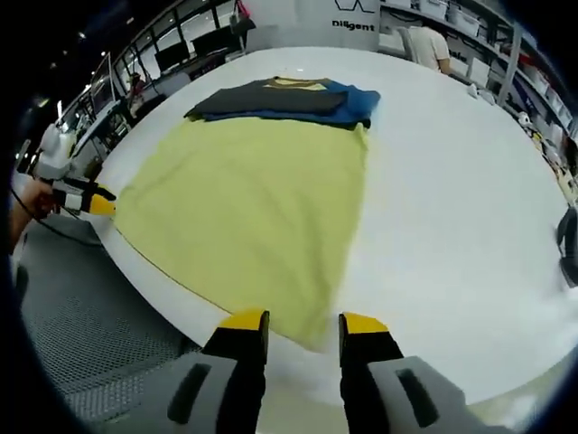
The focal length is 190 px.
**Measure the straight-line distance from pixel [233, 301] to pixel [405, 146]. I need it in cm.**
25.2 centimeters

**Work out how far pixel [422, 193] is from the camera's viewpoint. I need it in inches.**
6.5 inches

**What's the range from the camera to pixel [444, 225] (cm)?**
14.4 centimeters

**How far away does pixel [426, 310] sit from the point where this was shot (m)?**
0.112 meters

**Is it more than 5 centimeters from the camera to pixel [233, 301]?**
yes

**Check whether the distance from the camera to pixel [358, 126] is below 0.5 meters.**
yes

